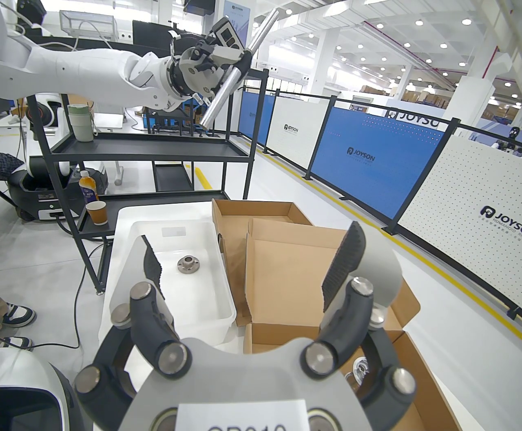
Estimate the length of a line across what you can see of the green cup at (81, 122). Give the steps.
Actual size ≈ 8.1 cm
Edges: (71, 124), (91, 121)
Apparent size = √((91 - 71)² + (124 - 121)²) = 20 px
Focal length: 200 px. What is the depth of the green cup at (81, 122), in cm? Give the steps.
Distance = focal length × actual size / apparent size = 200 × 8.1 / 20 = 81.0 cm
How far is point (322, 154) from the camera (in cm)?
271.0
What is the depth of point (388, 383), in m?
0.056
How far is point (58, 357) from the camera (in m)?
0.781
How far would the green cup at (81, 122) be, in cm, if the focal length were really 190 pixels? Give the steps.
Distance = focal length × actual size / apparent size = 190 × 8.1 / 20 = 77.0 cm
